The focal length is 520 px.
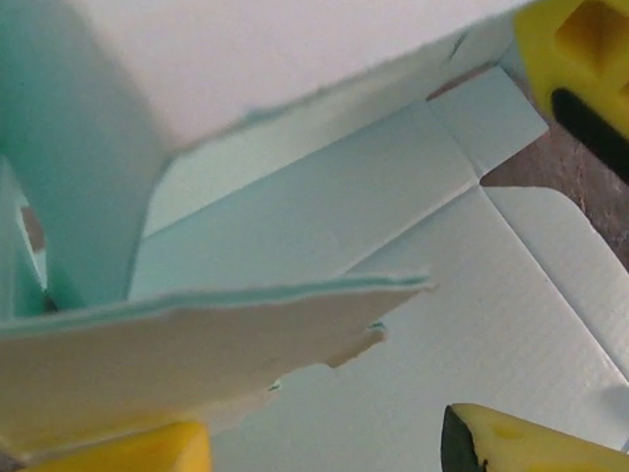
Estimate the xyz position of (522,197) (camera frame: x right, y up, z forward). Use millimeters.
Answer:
(87, 16, 216)

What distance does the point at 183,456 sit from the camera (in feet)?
0.248

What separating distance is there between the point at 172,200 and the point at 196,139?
0.111 metres

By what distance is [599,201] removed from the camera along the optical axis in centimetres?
23.9

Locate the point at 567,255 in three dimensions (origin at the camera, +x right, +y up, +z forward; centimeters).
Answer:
(10.5, -0.8, 21.3)

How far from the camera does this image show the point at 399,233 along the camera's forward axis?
18.1 cm

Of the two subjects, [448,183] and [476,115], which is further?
[476,115]

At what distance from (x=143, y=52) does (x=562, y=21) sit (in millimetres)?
72

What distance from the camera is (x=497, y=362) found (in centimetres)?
17.5

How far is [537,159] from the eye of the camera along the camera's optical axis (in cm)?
23.1

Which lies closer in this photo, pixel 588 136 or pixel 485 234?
pixel 588 136

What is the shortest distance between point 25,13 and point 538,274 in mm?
196

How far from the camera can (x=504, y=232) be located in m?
0.203

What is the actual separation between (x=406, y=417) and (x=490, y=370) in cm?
3.9

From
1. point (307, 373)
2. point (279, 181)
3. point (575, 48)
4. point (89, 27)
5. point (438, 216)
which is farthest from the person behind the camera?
point (438, 216)

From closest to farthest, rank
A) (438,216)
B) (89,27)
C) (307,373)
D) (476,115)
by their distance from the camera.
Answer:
(89,27) < (307,373) < (438,216) < (476,115)

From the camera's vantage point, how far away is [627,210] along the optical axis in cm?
24.5

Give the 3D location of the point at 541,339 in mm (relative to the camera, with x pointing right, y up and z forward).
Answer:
(83, -38, 188)

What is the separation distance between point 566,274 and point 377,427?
11.1cm

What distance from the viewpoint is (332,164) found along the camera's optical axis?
0.180 metres

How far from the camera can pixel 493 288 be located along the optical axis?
7.41 inches
